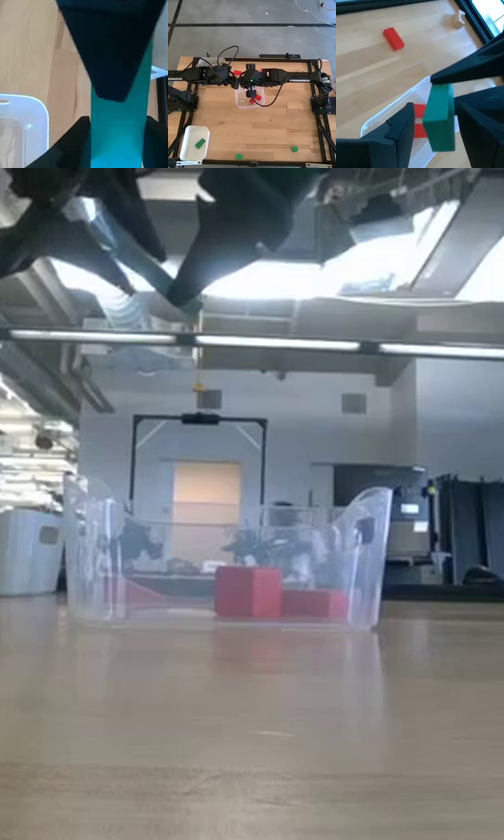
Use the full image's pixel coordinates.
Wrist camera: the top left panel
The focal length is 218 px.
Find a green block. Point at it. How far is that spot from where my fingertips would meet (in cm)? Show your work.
Where the fingertips would meet: pixel (111, 131), depth ≈ 10.9 cm
Green block: pixel (117, 142), depth ≈ 10.2 cm
Ahead = object depth - fingertip depth = 10.2 - 10.9 = -0.7 cm
Right of the fingertips ≈ 0.2 cm
Down from the fingertips ≈ 0.4 cm
Straight-line distance = √(ahead² + right² + down²) = √((-0.7)² + 0.2² + 0.4²) = 0.8 cm
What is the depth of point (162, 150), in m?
0.072
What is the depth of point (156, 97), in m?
0.470
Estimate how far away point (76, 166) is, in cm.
6.5
